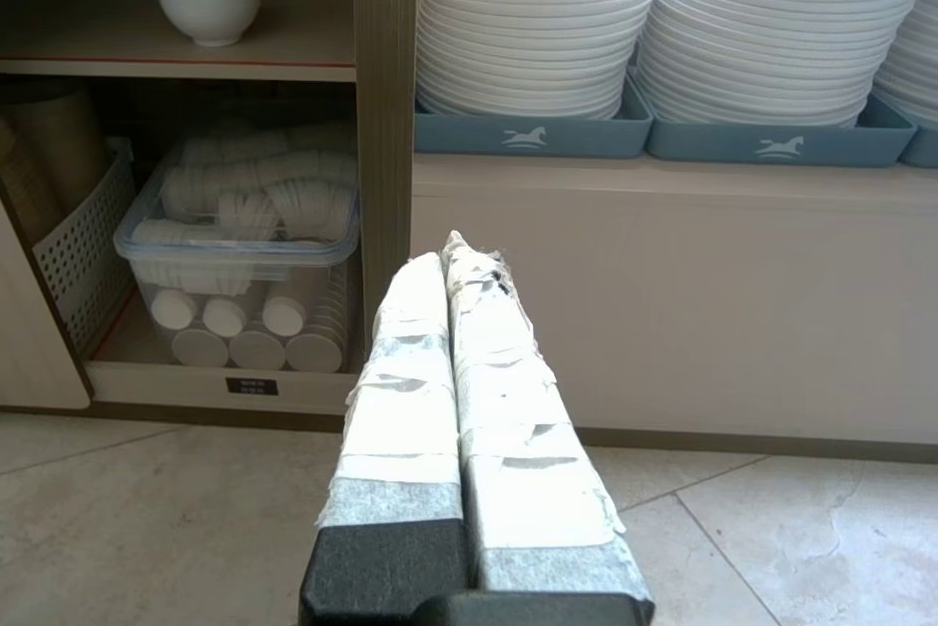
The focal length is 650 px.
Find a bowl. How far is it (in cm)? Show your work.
Pixel: (215, 20)
Endpoints: (162, 7), (258, 7)
Apparent size = 258 - 162 = 96 px
True size ≈ 10.4 cm
Depth = focal length * true size / apparent size = 650 * 10.4 / 96 = 70.4 cm
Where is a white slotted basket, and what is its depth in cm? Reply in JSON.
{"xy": [86, 273], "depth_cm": 93.9}
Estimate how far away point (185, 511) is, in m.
0.850
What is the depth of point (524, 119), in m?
0.683
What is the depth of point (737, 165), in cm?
68.4
